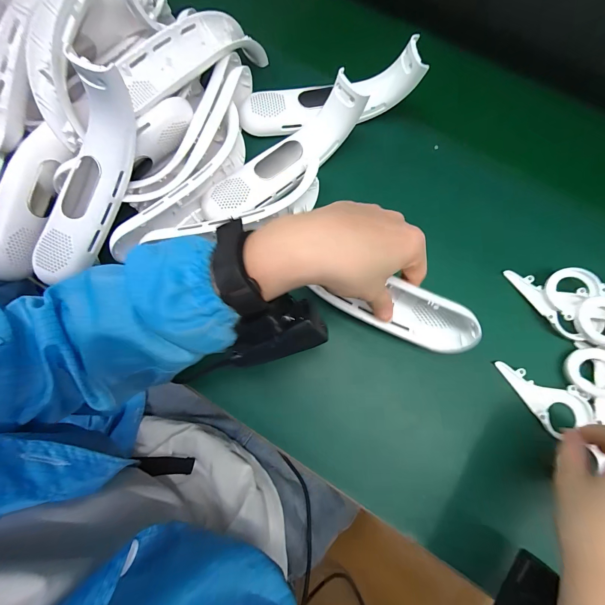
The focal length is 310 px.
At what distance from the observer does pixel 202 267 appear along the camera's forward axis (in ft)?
0.680

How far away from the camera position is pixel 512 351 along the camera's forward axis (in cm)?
30.1

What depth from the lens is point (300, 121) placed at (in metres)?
0.350

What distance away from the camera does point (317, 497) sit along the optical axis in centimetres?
41.8

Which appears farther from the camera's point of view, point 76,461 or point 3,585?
point 76,461

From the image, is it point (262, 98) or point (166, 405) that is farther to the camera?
point (166, 405)

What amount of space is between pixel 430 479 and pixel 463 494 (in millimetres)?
30

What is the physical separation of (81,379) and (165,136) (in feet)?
0.808

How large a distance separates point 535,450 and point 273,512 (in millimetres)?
291

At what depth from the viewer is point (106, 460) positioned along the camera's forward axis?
240mm

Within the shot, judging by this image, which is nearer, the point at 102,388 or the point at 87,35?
the point at 102,388

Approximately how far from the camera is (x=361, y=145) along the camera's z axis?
0.357 m

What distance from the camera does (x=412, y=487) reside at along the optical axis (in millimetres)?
283

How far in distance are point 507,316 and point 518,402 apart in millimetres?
82

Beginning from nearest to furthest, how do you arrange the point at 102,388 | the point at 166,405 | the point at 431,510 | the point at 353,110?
the point at 102,388 < the point at 431,510 < the point at 353,110 < the point at 166,405

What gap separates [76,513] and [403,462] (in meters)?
0.273

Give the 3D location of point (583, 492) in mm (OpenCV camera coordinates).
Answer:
(191, 129, 209)

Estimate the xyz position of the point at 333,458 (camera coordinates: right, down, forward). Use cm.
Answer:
(2.9, 14.7, 28.9)

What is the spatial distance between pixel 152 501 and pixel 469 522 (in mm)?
292

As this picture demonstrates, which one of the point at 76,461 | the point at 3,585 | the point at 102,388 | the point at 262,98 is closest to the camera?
the point at 3,585

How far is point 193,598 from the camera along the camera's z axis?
0.208 metres

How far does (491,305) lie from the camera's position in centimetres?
31.6

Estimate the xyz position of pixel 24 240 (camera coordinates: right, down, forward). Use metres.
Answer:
(-0.272, -0.061, 0.301)
